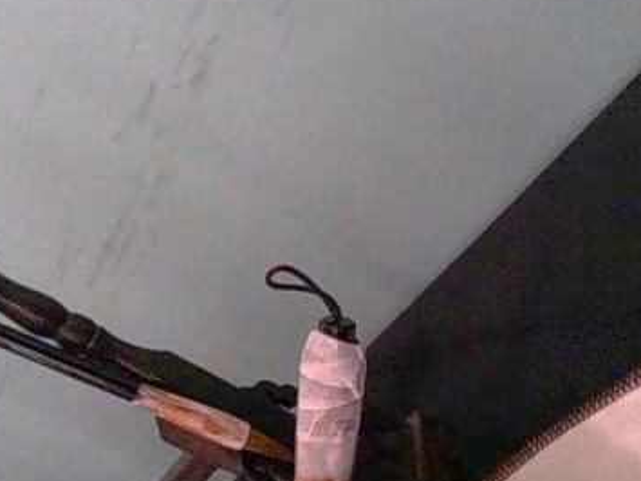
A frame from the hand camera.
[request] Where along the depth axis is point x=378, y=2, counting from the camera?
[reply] 322 millimetres
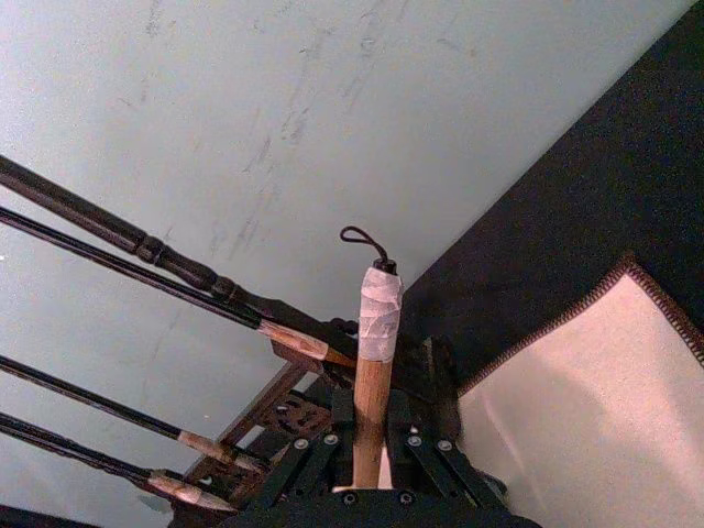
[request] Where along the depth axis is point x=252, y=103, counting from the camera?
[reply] 327 millimetres
